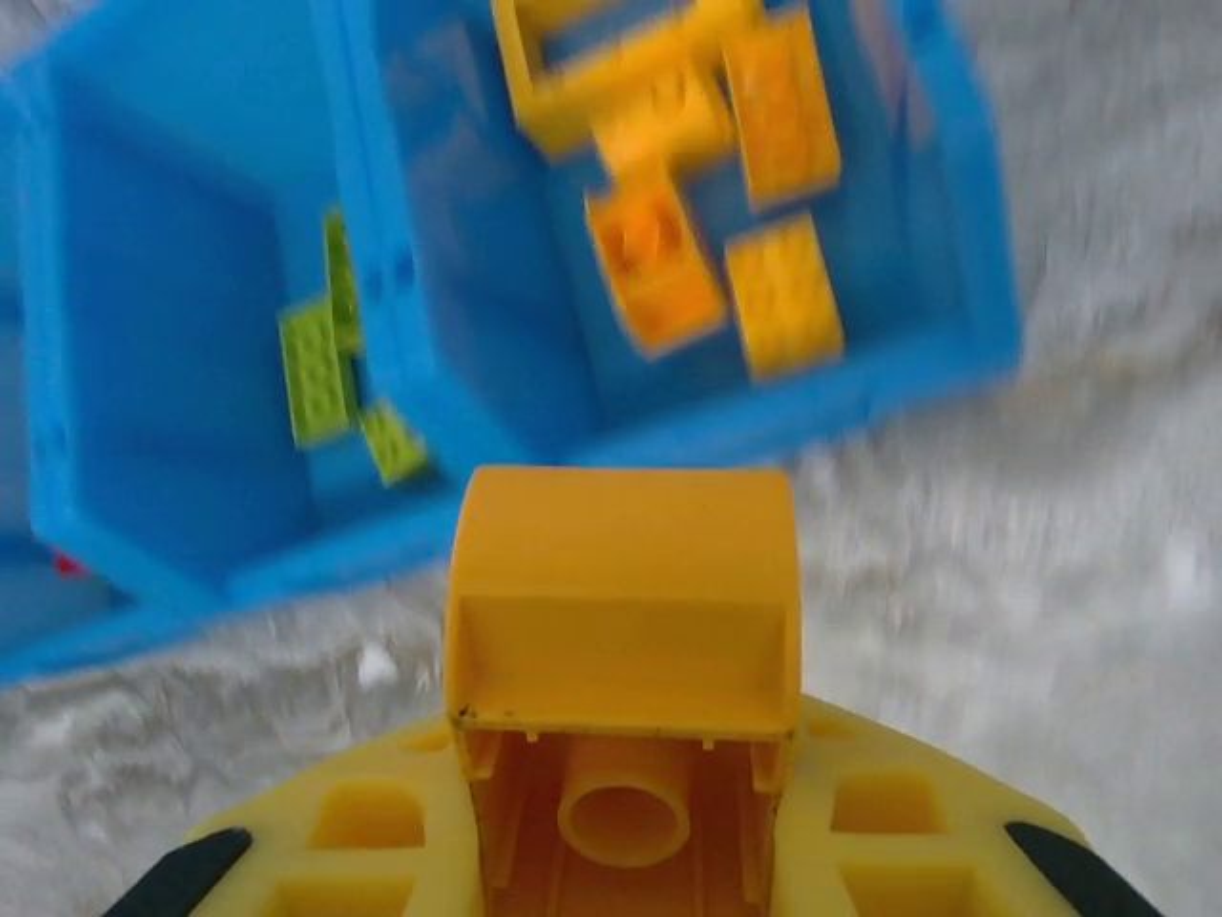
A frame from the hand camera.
Prompt: width of the orange lego @ (x=659, y=277)?
Response: About 3 cm across.

Prompt: Who's farther from the camera here, the orange-yellow studded plastic brick @ (x=774, y=75) or the lime green brick @ (x=319, y=383)?
Response: The lime green brick.

Prompt: Along the viewing direction, how far away is the orange lego @ (x=659, y=277)?
Response: That's 25 cm.

Prompt: What is the longest measurement of the orange lego @ (x=659, y=277)?
Response: I make the orange lego @ (x=659, y=277) about 6 cm.

Prompt: Need to know how long the lime green brick @ (x=319, y=383) is before moving on.
Response: Roughly 7 cm.

